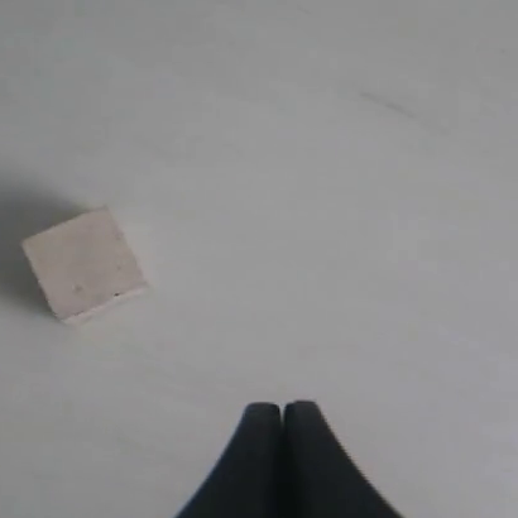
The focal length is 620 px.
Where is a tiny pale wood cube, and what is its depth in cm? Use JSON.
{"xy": [87, 269], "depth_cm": 26.1}
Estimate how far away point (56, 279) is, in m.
0.259
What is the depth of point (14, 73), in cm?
30.9
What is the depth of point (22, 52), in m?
0.311
